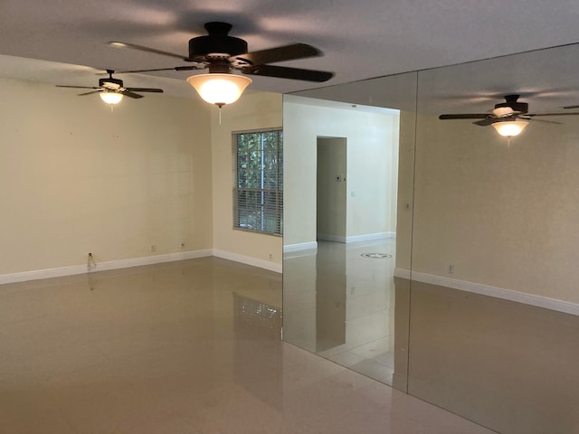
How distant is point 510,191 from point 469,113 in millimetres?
760

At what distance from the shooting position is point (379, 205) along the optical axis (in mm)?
5344

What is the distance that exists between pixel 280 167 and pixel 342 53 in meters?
4.40

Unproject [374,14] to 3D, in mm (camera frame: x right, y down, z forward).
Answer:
(397, -943, 2010)

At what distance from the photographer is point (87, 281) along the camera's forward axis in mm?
6328

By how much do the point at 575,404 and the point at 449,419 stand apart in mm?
936

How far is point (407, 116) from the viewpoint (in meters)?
3.82

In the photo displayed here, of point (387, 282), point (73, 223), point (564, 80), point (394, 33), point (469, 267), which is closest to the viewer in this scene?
point (394, 33)

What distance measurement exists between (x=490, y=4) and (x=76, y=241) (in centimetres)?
657

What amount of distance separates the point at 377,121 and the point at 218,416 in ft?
11.8

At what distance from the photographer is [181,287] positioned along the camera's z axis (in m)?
6.10

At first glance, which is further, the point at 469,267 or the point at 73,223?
the point at 73,223

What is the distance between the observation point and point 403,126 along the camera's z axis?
12.8 feet

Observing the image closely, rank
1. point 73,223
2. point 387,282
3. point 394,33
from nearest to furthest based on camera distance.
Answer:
point 394,33 < point 387,282 < point 73,223

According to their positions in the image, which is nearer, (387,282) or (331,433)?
(331,433)

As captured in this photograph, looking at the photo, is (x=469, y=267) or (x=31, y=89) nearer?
(x=469, y=267)

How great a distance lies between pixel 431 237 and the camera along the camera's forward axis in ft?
13.9

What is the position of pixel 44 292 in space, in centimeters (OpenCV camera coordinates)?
(-325, 100, 574)

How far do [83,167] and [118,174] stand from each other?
54 cm

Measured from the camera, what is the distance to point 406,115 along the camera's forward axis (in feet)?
12.5

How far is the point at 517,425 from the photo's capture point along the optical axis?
9.15ft

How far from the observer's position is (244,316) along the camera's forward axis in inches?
191

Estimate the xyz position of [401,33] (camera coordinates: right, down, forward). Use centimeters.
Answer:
(59, -97, 229)
